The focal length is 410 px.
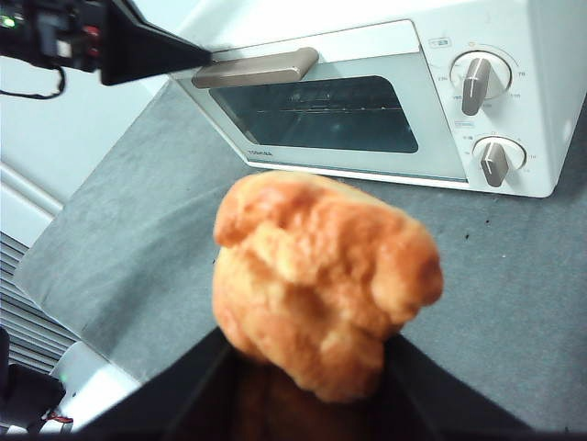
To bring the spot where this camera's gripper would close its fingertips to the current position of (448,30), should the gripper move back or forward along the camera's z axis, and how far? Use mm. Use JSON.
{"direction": "forward", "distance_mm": 121}

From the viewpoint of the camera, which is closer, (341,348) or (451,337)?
(341,348)

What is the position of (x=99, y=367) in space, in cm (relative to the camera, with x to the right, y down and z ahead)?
(-24.9, 18.4, 51.4)

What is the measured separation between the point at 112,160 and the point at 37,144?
759 mm

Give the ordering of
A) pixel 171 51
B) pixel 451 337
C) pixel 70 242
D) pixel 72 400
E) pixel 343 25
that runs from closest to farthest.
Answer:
pixel 343 25
pixel 451 337
pixel 171 51
pixel 72 400
pixel 70 242

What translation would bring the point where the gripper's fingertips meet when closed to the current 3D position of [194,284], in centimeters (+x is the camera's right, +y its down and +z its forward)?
(-13.3, 5.1, 39.3)

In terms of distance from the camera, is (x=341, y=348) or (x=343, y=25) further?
(x=343, y=25)

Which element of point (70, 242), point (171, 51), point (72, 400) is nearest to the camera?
point (171, 51)

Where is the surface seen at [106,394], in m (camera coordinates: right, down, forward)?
(-0.225, 0.203, 0.482)

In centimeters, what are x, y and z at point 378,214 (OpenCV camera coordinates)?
(1.6, -0.1, 8.5)

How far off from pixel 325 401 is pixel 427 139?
0.972 ft

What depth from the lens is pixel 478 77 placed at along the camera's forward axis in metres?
0.246

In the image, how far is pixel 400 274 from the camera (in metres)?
0.079

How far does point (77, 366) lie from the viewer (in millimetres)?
535

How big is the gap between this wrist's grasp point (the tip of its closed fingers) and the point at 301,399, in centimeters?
4.0

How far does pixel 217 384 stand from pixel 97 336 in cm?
53.9

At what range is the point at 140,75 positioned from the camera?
363mm

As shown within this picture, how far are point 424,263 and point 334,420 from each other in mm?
36

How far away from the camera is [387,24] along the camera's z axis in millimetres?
263

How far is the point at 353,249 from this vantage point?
0.263ft

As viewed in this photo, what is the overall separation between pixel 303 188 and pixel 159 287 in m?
0.506

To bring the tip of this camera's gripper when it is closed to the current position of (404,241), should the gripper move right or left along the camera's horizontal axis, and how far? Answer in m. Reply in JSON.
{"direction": "right", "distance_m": 0.019}

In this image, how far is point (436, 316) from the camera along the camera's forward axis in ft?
1.130

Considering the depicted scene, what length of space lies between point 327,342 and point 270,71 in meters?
0.279

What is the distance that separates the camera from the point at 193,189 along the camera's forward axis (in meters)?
0.643

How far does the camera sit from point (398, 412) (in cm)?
8.1

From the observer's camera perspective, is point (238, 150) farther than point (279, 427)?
Yes
